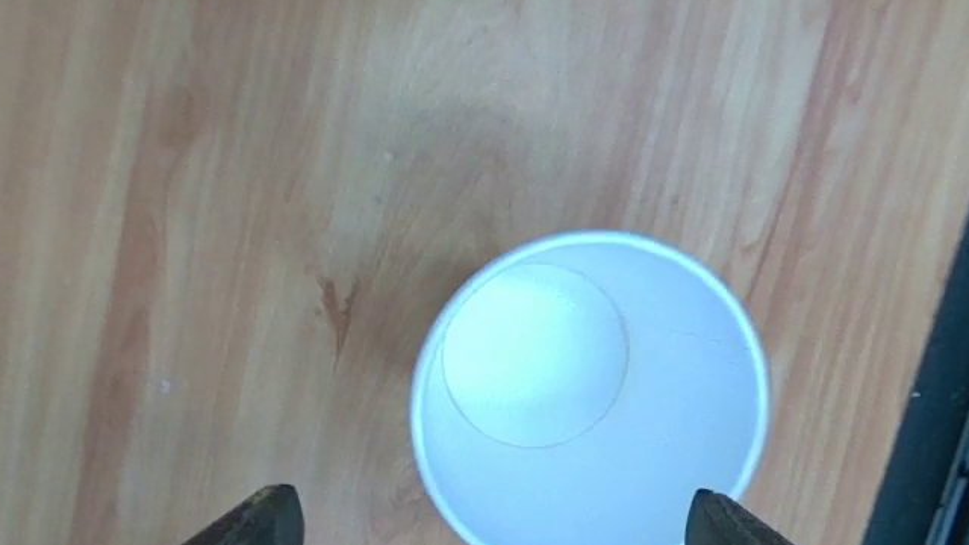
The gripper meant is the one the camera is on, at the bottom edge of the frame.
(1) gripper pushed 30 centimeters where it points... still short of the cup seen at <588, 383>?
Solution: no
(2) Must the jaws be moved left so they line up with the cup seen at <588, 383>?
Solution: no
